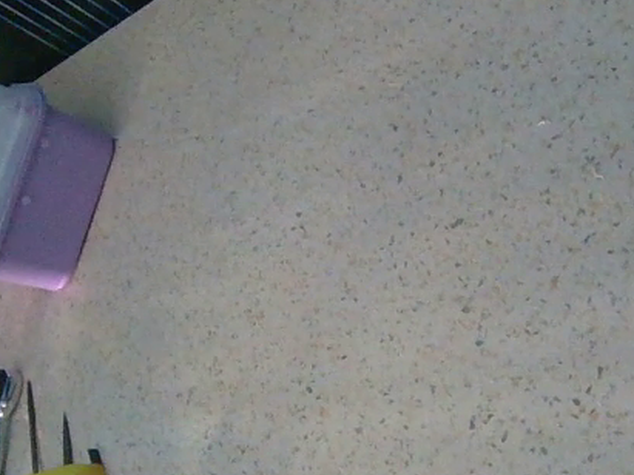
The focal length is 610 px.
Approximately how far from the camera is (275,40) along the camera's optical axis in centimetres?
43.2

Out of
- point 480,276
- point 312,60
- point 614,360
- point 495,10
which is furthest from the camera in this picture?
point 312,60

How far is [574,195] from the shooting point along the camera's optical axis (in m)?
0.261

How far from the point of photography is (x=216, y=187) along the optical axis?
42.9 centimetres

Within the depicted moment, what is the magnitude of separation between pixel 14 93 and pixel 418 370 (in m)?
0.384

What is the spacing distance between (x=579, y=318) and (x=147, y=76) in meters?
0.421

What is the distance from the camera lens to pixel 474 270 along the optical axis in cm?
28.2

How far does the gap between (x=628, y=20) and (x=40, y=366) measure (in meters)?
0.494

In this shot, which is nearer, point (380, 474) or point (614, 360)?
point (614, 360)

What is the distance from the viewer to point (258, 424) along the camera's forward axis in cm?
34.4

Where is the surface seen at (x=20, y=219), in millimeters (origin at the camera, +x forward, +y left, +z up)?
(481, 225, 13)

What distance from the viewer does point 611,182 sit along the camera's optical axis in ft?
0.826

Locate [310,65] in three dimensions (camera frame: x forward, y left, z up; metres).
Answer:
(0.400, 0.003, 0.111)

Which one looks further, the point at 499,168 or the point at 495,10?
the point at 495,10

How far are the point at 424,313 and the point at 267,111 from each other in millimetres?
193

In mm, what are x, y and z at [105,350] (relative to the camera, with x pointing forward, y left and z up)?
(463, 158, -86)

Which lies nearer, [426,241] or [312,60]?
[426,241]

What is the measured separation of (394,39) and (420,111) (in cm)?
5.7

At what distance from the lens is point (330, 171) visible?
0.362 meters

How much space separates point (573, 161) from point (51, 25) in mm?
550

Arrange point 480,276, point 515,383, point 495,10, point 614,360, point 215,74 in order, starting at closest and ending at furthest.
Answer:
point 614,360 < point 515,383 < point 480,276 < point 495,10 < point 215,74

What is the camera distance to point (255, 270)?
14.95 inches

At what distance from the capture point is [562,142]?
0.892ft
